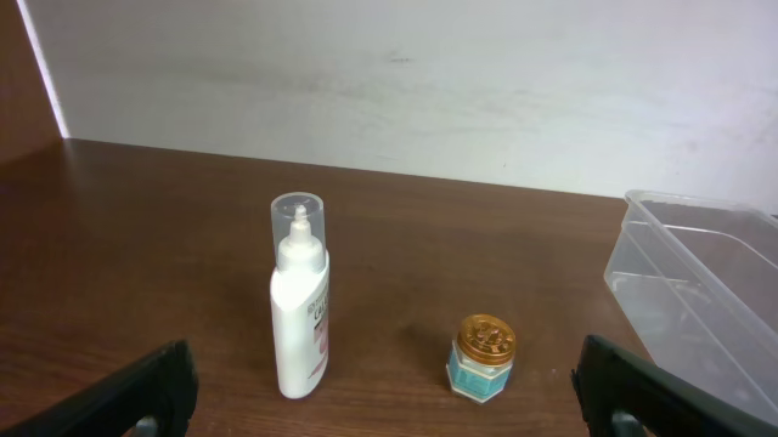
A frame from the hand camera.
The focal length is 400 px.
tip-to-small gold-lidded jar at (479,365) offset - Right: 60 mm, down: 132 mm, forward: 123 mm.
gripper advance to level with the white bottle at (300,273) - 118 mm.
TCP approach distance the container at (693,266) - 179 mm.
the container at (693,266) lateral offset relative to the gripper - Right: 229 mm.
the white bottle at (300,273) L/R of the fingertips - Left.
